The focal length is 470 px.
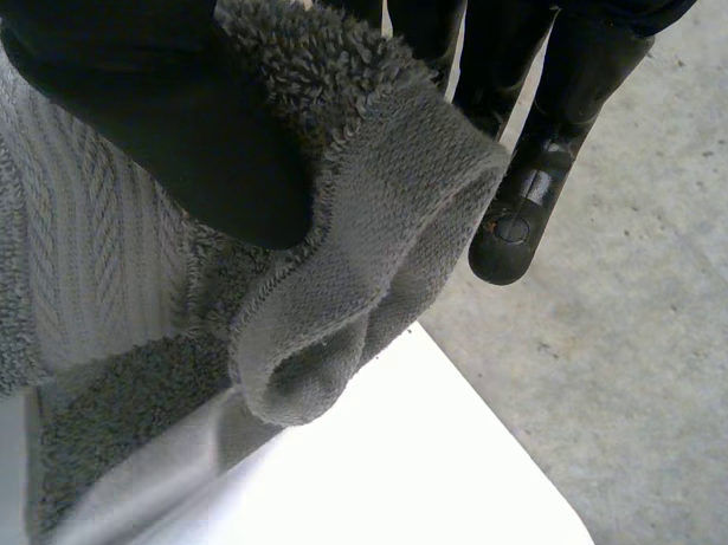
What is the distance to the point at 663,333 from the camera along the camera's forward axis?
0.53 metres

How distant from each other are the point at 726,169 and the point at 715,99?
0.07m

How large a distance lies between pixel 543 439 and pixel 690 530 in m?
0.19

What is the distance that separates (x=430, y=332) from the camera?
0.63m

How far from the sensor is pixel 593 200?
0.53m

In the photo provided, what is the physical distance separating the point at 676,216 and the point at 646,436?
10.37 inches

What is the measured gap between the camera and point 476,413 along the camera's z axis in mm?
594

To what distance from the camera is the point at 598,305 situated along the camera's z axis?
551 mm

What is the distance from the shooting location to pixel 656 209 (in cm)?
51.2

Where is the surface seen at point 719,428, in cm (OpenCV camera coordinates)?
(40.3, 17.8, 53.3)

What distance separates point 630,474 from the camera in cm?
57.6

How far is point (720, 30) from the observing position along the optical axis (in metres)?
0.46

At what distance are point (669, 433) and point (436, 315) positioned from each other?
0.30 m

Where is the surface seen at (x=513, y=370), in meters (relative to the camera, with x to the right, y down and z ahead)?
(0.191, 0.126, 0.601)

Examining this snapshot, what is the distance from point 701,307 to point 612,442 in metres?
0.19

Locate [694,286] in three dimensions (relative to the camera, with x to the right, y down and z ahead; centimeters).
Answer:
(36.2, 1.6, 51.4)

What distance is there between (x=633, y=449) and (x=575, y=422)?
7.1cm

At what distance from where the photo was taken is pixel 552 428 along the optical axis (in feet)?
1.97
